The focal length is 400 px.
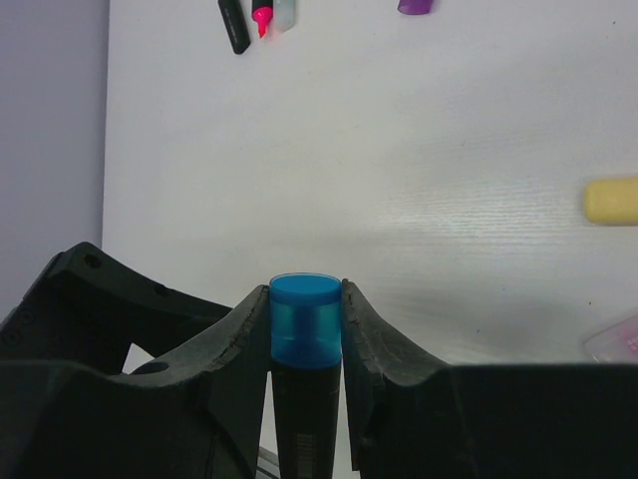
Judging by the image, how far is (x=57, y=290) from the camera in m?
0.17

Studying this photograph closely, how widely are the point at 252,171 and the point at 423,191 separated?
20.3cm

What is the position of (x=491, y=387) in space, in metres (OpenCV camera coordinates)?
(0.014, 0.012, 0.032)

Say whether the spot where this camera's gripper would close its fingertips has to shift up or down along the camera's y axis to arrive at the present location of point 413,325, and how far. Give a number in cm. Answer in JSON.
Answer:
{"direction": "down", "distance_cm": 4.3}

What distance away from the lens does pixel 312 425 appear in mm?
156

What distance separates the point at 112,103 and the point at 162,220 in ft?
0.95

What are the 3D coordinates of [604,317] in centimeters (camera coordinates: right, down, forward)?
(15.9, 4.2, 21.8)

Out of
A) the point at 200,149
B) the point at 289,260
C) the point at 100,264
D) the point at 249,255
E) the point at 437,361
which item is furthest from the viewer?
the point at 200,149

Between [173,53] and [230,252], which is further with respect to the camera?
[173,53]

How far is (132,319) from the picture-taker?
0.17 m

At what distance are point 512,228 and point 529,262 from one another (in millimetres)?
24

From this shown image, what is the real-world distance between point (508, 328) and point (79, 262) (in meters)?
0.24

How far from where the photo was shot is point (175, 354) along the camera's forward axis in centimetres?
8.4

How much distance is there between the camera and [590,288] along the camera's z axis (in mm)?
223

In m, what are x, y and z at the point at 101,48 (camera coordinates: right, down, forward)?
(-0.405, -0.357, 0.718)

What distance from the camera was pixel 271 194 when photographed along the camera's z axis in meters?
0.41

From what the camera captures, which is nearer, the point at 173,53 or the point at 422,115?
the point at 422,115

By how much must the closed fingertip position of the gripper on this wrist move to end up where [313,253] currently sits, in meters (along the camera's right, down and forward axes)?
(-0.002, -0.009, 0.215)

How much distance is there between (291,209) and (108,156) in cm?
48.1

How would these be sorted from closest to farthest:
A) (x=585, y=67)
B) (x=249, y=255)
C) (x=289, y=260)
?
1. (x=585, y=67)
2. (x=289, y=260)
3. (x=249, y=255)

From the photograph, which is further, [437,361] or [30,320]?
[30,320]

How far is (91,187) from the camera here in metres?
0.71

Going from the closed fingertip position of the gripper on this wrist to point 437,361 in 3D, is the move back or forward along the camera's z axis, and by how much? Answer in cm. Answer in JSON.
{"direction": "back", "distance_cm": 7.1}

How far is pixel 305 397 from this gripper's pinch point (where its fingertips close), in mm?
39

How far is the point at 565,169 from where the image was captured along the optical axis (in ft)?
0.76

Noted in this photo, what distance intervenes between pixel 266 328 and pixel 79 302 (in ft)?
0.33

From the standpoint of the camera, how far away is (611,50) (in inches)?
8.67
